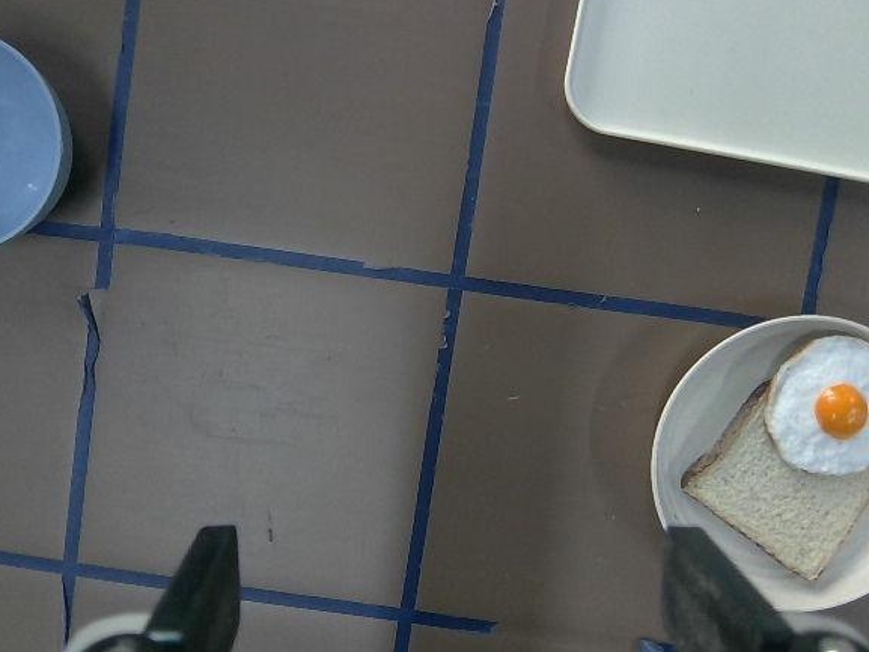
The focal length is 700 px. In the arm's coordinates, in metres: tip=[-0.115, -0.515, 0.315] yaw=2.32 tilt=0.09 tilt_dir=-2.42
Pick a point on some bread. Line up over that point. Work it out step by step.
Bread: at (800, 515)
Spot straight below the gripper: (412, 366)
Offset right in the image: about 0.256 m
Offset up in the image: about -0.105 m
Image right, in the arm's axes = (cos(yaw), sin(yaw)) = (cos(2.32), sin(2.32)) = (-0.681, 0.732)
Image up, in the arm's axes = (-sin(yaw), cos(yaw)) = (-0.732, -0.681)
Move = offset right * image right + offset up * image up = 0.256 * (-0.681, 0.732) + (-0.105) * (-0.732, -0.681) = (-0.097, 0.259) m
Target = tip + move = (-0.115, -0.515) + (-0.097, 0.259) = (-0.212, -0.256) m
Distance to move = sqrt((-0.097)^2 + 0.259^2) = 0.277 m
Already lined up (within 0.02 m)? 0.277 >= 0.02, so no
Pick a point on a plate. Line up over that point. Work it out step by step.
Plate: at (710, 395)
Spot straight below the gripper: (412, 366)
Offset right in the image: about 0.200 m
Offset up in the image: about -0.023 m
Image right, in the arm's axes = (cos(yaw), sin(yaw)) = (cos(2.32), sin(2.32)) = (-0.681, 0.732)
Image up, in the arm's axes = (-sin(yaw), cos(yaw)) = (-0.732, -0.681)
Move = offset right * image right + offset up * image up = 0.200 * (-0.681, 0.732) + (-0.023) * (-0.732, -0.681) = (-0.119, 0.162) m
Target = tip + move = (-0.115, -0.515) + (-0.119, 0.162) = (-0.234, -0.353) m
Distance to move = sqrt((-0.119)^2 + 0.162^2) = 0.201 m
Already lined up (within 0.02 m)? 0.201 >= 0.02, so no
